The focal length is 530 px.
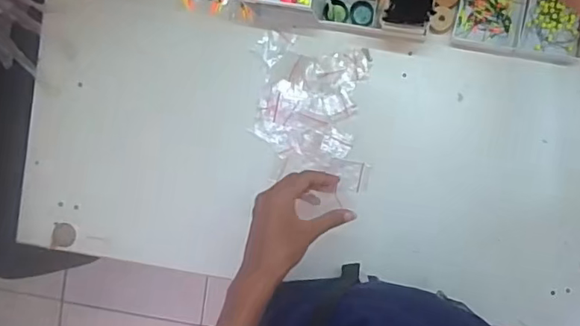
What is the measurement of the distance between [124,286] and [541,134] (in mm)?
1385

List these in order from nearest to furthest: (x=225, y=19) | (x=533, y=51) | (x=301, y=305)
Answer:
(x=301, y=305)
(x=533, y=51)
(x=225, y=19)

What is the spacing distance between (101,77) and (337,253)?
406 millimetres

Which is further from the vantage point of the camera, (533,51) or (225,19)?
(225,19)

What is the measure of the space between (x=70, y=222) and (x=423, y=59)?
540mm

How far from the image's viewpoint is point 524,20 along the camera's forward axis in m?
0.648

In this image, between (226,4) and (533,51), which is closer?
(533,51)

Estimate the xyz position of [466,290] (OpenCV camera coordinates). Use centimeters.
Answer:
(23.5, 17.0, 68.2)

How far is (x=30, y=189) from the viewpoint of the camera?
79.8 centimetres

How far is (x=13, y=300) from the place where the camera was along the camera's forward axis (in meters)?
1.560

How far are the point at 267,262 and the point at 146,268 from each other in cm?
129.8

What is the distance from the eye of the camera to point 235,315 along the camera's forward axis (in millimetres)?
530

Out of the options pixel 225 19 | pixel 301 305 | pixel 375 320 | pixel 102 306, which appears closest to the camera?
pixel 375 320

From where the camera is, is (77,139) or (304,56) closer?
(304,56)

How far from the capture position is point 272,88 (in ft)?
2.379

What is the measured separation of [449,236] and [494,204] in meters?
0.074

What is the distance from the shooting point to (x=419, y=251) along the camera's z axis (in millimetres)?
688

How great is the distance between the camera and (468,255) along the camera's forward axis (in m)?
0.688

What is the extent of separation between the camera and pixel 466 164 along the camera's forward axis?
69.1 cm

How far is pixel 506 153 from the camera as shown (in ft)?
2.244

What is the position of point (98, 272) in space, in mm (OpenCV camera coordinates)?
(-554, 324, 1646)

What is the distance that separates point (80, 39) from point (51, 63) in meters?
0.051

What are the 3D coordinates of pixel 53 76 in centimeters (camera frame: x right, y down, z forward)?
(-32.1, -11.8, 78.6)
